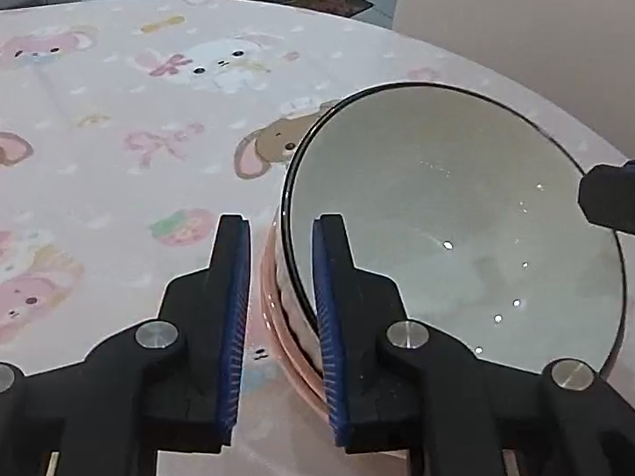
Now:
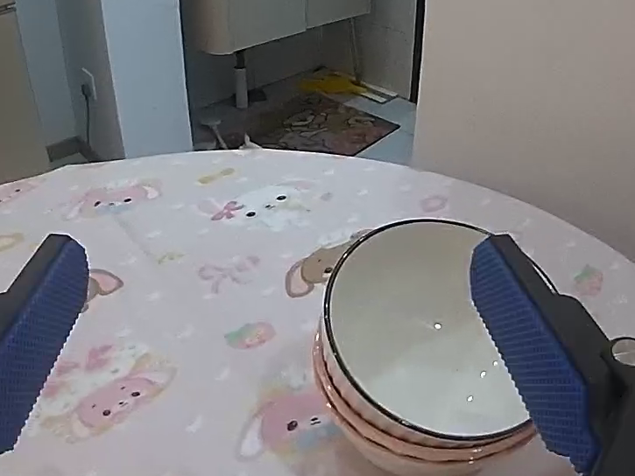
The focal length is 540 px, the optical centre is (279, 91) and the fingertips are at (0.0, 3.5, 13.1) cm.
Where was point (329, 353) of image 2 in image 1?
[281, 261]
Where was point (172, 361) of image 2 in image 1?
[80, 258]
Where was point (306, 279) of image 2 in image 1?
[262, 156]
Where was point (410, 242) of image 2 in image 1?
[404, 114]
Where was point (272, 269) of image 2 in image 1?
[219, 140]
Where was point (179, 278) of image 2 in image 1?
[101, 147]
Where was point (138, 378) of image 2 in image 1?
[37, 278]
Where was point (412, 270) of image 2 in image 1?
[407, 151]
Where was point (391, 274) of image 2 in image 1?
[378, 155]
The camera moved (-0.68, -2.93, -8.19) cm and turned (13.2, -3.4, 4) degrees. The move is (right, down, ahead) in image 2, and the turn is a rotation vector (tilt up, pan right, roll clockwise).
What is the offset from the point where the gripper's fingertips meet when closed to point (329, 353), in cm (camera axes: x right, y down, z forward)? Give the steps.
Same point in image 1: (281, 261)
Lens distortion: too large to triangulate
Estimated depth ≈ 20.2 cm
Right of the camera ≈ 2.0 cm
Down from the camera ≈ 10.7 cm
From the fingertips = (right, down, depth) - fingertips = (2.0, 10.7, 20.2) - (0.0, 3.5, 13.1) = (2.0, 7.2, 7.1) cm
If I closed now, would that point be between the fingertips? no
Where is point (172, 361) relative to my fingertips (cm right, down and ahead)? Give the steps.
Same point in image 1: (80, 258)
Lens distortion: large, but it has little effect on this depth
With the camera's turn undone = (80, 258) rotated by (-13.2, 3.4, -4) degrees = (114, 417)
Disparity in x = 114 - 172 = -58 px
Pixels from centre = 114 - 279 = -165 px
Depth = (focal length * move right - pixels from centre * move ahead) / disparity = (540 * (-0.68) - (-165) * (-8.19)) / (-58) = (-367.2 - 1351.35) / (-58) = -1718.55 / (-58) = 29.6 cm
Right of the camera ≈ -6.6 cm
Down from the camera ≈ 16.5 cm
From the fingertips = (right, down, depth) - fingertips = (-6.6, 16.5, 29.6) - (0.0, 3.5, 13.1) = (-6.6, 13.0, 16.5) cm
If I closed now, would that point be between the fingertips? no
